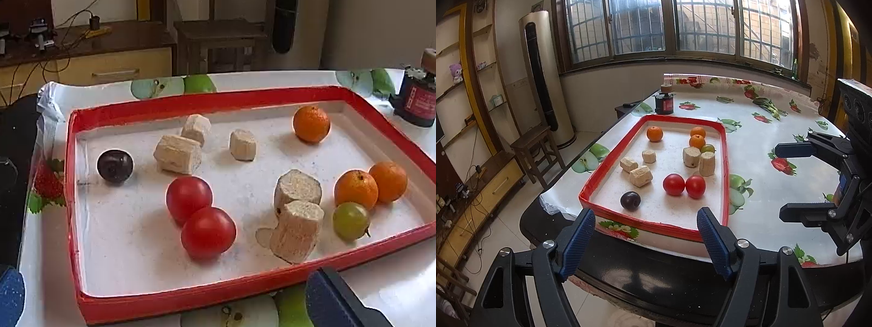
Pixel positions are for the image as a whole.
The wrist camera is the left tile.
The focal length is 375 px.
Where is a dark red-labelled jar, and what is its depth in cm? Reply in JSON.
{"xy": [420, 93], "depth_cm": 35.7}
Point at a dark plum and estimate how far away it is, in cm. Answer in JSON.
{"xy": [114, 165], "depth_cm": 28.2}
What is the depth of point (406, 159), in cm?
29.1
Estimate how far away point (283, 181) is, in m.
0.25
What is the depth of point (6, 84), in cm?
170.0
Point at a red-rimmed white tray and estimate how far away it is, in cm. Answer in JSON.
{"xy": [73, 208], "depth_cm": 23.5}
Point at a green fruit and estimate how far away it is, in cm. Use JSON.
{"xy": [350, 220], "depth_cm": 23.5}
